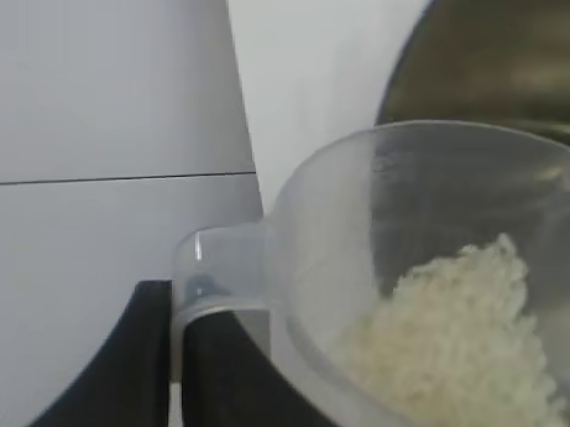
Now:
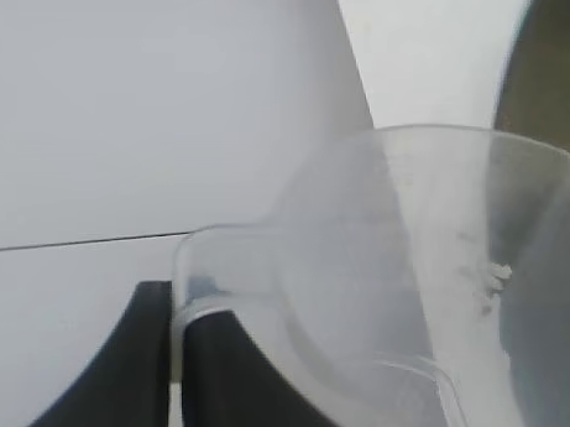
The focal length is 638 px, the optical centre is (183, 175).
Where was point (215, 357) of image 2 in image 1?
on the gripper
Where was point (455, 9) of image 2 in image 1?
[343, 0]
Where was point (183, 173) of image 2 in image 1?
[51, 110]
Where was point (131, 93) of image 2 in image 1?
[7, 17]
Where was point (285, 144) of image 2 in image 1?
[153, 99]
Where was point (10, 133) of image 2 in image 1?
out of view
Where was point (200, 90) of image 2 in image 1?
[79, 30]
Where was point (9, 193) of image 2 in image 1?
out of view
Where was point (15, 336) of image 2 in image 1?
out of view
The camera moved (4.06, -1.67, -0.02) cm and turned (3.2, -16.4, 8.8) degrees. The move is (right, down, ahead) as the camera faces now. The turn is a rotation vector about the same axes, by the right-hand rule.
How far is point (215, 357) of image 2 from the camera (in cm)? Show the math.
Match in image 1: it moves with the camera, so can't triangulate
Depth by eye ≈ 9.0 cm
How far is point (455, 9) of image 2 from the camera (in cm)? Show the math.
Match in image 1: (343, 0)
Lens distortion: small
Corrected for the turn = (343, 0) rotated by (-3.2, 16.4, -8.8) degrees = (522, -20)
Parallax in x = 522 − 455 = 67 px
Pixels from centre = 522 − 183 = 339 px
Depth = (focal length × move right − pixels from centre × move ahead) / parallax = (638 × 4.06 − 339 × (-0.02)) / 67 = (2590.28 − (-6.78)) / 67 = 2597.06 / 67 = 38.8 cm
